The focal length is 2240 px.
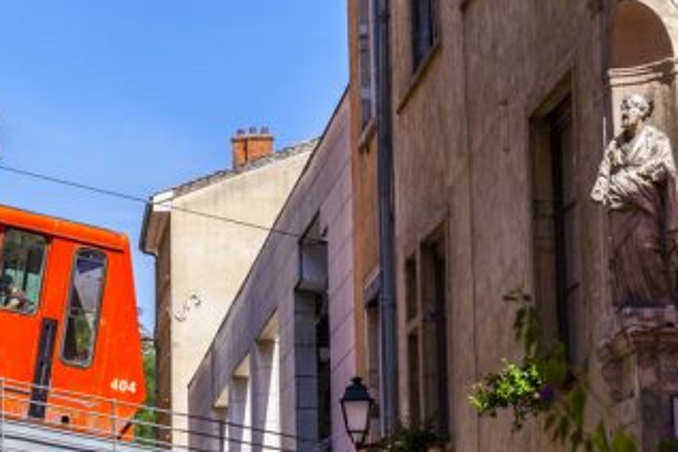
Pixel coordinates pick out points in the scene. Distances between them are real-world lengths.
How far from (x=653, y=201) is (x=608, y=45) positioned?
104cm

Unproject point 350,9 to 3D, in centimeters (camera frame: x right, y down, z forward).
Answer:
(12, -220, 2273)

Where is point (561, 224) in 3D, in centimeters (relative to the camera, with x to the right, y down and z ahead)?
(141, -1, 1422)

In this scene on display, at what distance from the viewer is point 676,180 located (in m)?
11.7

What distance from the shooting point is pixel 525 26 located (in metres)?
14.5

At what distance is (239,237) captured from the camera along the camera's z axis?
51294 mm

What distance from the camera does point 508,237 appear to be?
1495cm

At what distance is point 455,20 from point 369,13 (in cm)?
517

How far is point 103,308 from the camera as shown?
26.9 m

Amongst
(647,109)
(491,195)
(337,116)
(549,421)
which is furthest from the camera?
(337,116)

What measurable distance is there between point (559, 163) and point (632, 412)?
3005 millimetres

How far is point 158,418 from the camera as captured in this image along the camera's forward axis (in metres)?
56.5

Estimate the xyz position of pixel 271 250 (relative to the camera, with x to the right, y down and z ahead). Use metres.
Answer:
(-0.89, 0.33, 29.74)

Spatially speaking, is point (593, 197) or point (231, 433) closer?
point (593, 197)

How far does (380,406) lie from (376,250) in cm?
156

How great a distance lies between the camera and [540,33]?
1413 cm

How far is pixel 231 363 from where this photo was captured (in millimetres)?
35971

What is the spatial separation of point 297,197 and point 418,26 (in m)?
8.42

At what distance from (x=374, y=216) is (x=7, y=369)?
675cm

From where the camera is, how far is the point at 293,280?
2746cm

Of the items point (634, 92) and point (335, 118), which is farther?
point (335, 118)

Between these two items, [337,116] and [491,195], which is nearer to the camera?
[491,195]

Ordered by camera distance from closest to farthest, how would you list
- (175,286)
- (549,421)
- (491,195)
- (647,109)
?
(549,421) → (647,109) → (491,195) → (175,286)
